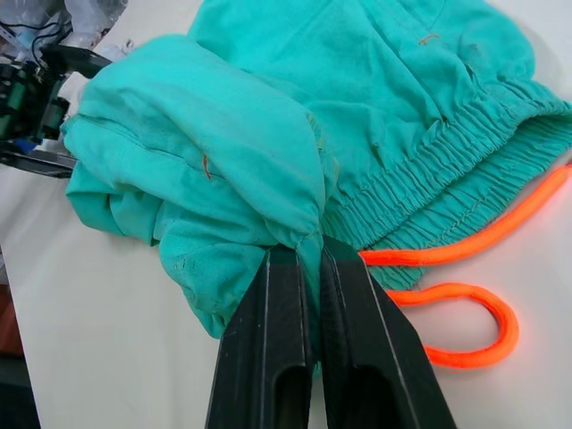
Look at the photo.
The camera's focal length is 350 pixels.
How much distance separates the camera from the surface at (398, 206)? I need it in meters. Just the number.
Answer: 0.112
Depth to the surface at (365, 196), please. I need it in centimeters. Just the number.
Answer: 11.6
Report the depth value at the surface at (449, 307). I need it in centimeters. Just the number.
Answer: 11.4
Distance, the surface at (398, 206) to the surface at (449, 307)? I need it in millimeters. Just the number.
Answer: 37
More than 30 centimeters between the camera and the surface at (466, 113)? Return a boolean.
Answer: False
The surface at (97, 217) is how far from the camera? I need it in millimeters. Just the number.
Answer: 206
